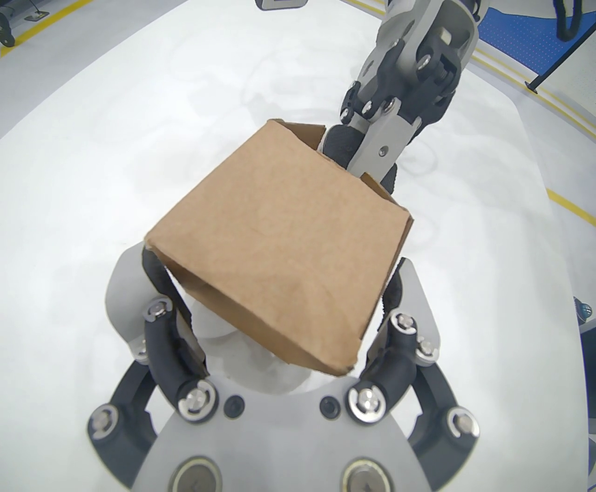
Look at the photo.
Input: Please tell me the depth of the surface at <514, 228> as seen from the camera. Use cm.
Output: 25.3
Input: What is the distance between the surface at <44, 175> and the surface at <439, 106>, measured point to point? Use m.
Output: 0.265
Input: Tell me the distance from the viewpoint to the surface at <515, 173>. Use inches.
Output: 11.9
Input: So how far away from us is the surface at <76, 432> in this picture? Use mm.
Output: 101
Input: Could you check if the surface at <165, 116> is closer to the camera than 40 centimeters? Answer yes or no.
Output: Yes.
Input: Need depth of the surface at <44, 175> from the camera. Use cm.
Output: 14.8
